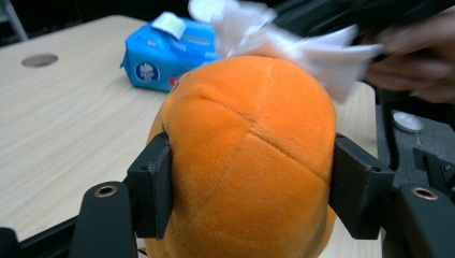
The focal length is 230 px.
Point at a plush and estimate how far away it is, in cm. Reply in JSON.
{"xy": [245, 116], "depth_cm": 7.4}
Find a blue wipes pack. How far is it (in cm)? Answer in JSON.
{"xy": [171, 47], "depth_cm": 31.6}
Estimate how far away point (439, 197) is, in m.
0.061
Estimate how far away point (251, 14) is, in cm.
11.9
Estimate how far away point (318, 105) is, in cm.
8.4
